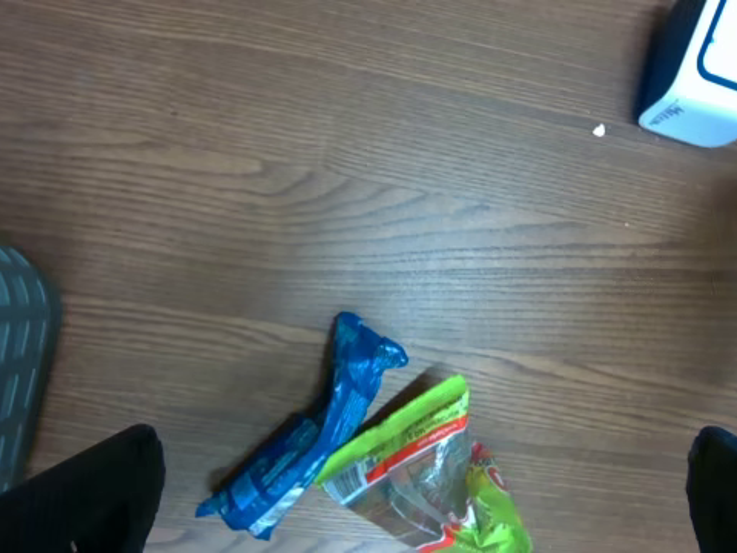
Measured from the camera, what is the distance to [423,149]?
1.334ft

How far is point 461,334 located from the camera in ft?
1.32

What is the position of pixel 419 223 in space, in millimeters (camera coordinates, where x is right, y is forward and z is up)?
(42, 404, 43)

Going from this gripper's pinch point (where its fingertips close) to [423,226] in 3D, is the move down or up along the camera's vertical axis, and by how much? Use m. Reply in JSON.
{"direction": "up", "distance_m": 0.075}

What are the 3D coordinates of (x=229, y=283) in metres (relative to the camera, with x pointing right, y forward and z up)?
(-0.105, 0.392, -0.005)

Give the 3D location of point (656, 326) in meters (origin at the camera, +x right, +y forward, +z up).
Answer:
(0.255, 0.417, -0.044)

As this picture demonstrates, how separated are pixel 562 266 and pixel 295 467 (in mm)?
265

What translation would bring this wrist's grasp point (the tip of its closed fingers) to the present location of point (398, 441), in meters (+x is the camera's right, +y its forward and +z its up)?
(0.013, 0.262, -0.084)

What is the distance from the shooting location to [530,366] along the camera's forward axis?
0.41 m

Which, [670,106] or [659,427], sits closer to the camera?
[670,106]

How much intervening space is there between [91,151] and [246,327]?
172 millimetres

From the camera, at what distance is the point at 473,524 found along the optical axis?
344 millimetres

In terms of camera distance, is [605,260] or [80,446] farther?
[605,260]

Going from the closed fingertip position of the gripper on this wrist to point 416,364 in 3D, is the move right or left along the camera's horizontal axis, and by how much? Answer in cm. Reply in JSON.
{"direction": "right", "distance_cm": 3.0}

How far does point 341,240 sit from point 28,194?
0.743ft

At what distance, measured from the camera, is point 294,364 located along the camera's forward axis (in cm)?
39.4

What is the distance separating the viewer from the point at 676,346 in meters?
0.42

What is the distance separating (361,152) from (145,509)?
343mm

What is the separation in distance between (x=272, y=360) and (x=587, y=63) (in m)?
0.37

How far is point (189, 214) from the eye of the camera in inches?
15.43

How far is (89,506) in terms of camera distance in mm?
78

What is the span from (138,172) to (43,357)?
14.3 cm

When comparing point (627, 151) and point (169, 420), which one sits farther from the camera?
point (627, 151)

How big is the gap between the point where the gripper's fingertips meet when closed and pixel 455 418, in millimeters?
264

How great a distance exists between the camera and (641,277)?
41.7 cm
